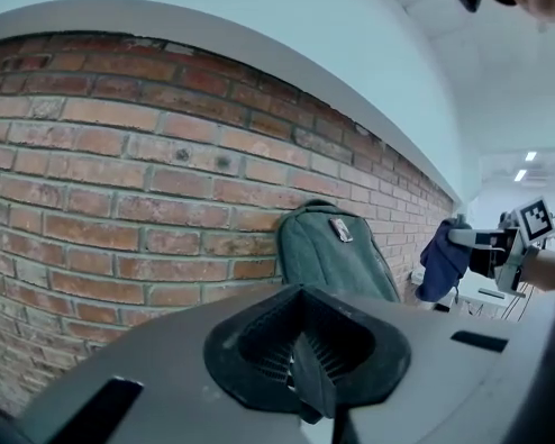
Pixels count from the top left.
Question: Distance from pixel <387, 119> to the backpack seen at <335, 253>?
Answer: Approx. 42.4 centimetres.

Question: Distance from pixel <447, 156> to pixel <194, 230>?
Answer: Approx. 141.4 centimetres.

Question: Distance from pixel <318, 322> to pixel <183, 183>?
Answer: Approx. 33.7 centimetres.

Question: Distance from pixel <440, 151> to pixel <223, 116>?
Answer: Approx. 110.1 centimetres.

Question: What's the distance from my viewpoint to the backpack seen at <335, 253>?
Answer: Approx. 32.6 centimetres.

